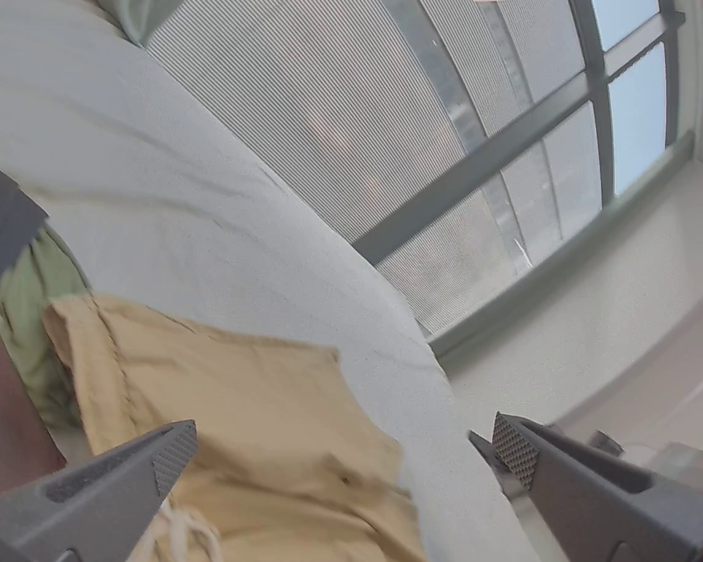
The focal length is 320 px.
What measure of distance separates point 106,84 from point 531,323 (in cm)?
239.6

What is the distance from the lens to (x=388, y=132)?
126.0 centimetres

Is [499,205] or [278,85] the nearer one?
[278,85]

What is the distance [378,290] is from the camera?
4.360 ft

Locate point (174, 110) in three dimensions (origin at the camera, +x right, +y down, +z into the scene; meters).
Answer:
(-0.416, -0.401, 0.629)

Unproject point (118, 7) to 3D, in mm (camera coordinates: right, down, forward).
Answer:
(-608, -712, 535)

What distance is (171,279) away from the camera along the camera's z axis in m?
0.34

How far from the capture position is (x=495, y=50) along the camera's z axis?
111.2cm

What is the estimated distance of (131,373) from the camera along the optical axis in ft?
0.53

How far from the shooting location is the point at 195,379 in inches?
8.18

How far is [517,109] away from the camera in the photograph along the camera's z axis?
1.36 metres

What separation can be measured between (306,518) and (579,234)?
2.33 meters

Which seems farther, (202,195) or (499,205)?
(499,205)

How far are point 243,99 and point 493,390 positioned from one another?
84.71 inches

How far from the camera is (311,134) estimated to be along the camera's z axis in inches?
45.73

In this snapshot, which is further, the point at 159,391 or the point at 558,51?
the point at 558,51

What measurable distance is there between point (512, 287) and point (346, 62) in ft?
5.56

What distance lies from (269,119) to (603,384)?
229.6 cm

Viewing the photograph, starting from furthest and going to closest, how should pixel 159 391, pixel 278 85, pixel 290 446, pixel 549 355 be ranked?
1. pixel 549 355
2. pixel 278 85
3. pixel 290 446
4. pixel 159 391

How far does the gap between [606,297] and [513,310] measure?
0.64 meters

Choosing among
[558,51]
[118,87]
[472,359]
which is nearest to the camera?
[118,87]

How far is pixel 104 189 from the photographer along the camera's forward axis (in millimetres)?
305

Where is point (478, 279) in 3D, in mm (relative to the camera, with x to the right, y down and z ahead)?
(809, -8, 1966)
